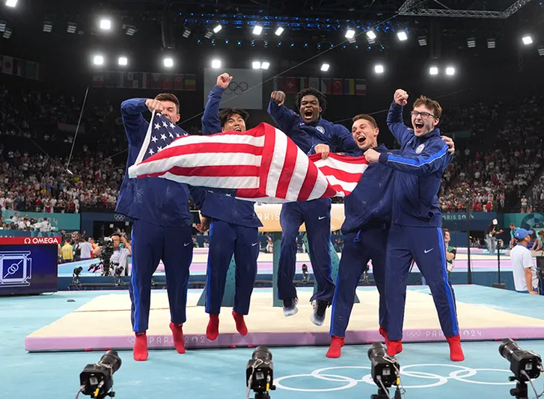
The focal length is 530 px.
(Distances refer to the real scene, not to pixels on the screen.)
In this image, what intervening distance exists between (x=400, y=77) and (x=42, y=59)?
21.7 m

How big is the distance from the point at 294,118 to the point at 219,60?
72.2 ft

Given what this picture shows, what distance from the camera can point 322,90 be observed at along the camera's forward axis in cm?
3180

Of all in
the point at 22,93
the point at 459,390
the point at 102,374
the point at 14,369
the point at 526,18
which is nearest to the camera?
the point at 102,374

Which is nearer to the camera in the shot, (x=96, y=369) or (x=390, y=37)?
(x=96, y=369)

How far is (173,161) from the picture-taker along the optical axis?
4102 millimetres

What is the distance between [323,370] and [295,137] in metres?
2.35

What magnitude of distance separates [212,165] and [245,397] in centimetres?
184

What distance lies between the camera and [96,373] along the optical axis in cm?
230

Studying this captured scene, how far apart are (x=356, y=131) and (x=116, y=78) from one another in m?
28.6

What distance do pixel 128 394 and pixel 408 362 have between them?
2267mm

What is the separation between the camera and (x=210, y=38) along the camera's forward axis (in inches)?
1003

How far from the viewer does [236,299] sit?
503 centimetres

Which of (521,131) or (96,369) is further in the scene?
(521,131)

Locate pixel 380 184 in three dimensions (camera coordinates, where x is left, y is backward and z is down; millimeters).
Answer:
(-969, -4707, -130)

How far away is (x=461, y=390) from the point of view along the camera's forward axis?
3.45 meters

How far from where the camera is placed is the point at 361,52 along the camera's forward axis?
3027 cm

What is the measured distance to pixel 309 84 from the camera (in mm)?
31422

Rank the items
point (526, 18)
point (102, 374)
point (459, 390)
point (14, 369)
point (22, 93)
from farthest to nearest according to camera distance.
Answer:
1. point (22, 93)
2. point (526, 18)
3. point (14, 369)
4. point (459, 390)
5. point (102, 374)

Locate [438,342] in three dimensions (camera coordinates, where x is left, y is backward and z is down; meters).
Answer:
(-1.65, -5.24, 1.43)

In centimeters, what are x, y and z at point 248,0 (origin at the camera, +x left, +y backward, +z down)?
(105, -2314, -876)

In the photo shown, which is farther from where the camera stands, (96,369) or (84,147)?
(84,147)

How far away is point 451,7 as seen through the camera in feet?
73.3
